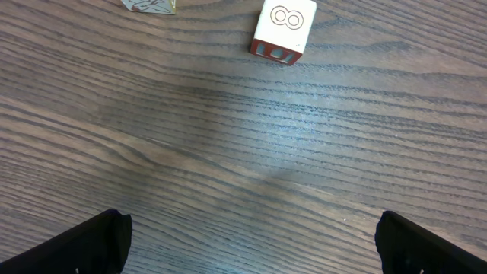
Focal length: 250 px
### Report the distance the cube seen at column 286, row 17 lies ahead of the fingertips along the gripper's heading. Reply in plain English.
Moving straight along its axis, the tool tip reaches the level of the cube seen at column 286, row 17 after 8.7 centimetres.

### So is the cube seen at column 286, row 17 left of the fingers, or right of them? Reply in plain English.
To center on the cube seen at column 286, row 17, the arm must translate right.

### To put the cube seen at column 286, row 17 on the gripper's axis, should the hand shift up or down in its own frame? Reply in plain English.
In gripper coordinates, the vertical direction toward the cube seen at column 286, row 17 is up.

